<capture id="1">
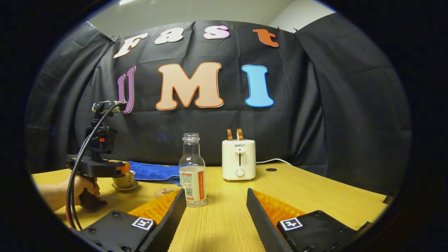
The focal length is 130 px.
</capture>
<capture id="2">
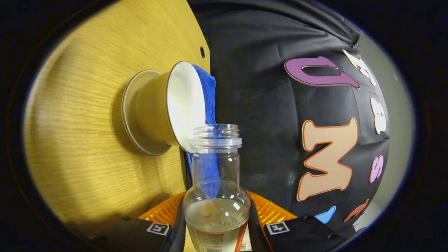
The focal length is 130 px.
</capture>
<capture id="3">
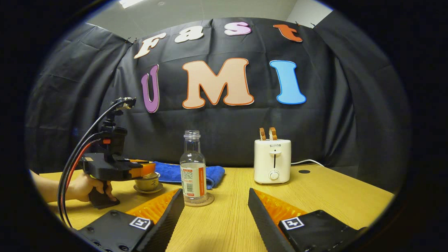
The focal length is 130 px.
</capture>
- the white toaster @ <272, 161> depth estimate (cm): 38.5
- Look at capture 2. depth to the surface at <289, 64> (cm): 43.1
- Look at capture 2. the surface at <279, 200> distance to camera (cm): 40.4
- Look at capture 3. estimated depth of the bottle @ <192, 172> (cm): 27.1
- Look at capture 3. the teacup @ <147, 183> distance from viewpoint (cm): 28.0
